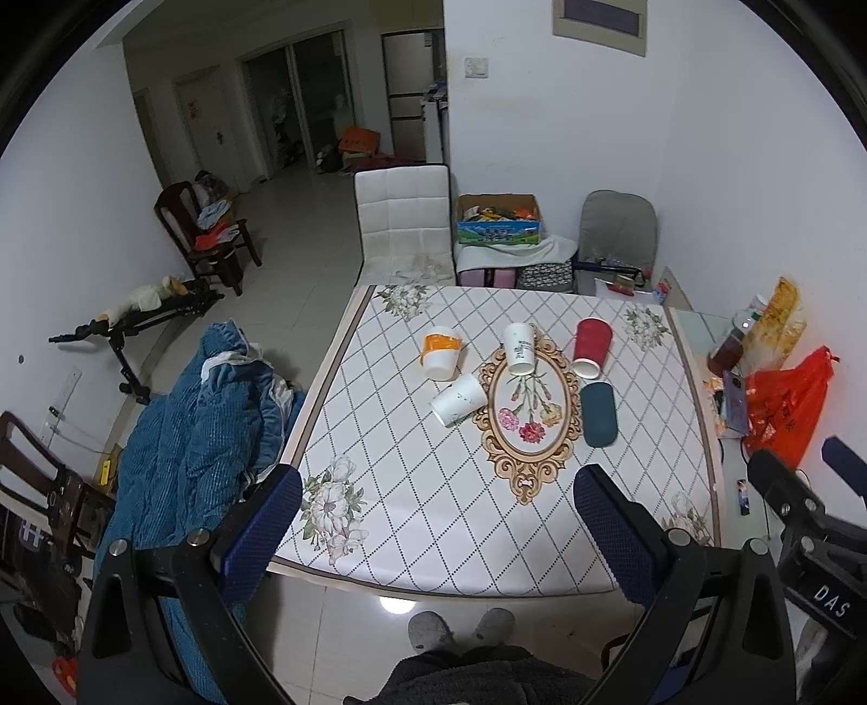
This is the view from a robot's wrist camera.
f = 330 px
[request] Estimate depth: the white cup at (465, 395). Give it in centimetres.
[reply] About 59.3 centimetres.
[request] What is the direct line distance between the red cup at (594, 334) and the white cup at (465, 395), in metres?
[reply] About 0.317 metres.
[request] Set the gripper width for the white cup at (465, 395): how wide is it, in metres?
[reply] About 0.060 metres.
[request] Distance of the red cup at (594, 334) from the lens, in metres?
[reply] About 0.653 metres.
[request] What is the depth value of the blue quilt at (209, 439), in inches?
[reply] About 33.9 inches.
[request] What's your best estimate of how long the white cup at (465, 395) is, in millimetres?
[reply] About 99 millimetres.
